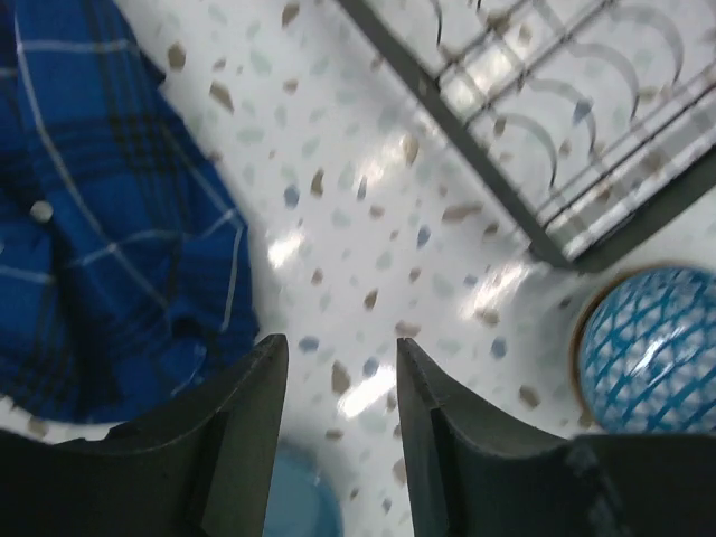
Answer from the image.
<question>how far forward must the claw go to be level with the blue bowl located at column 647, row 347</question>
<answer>44 mm</answer>
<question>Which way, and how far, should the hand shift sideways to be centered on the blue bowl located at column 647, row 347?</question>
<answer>Right 161 mm</answer>
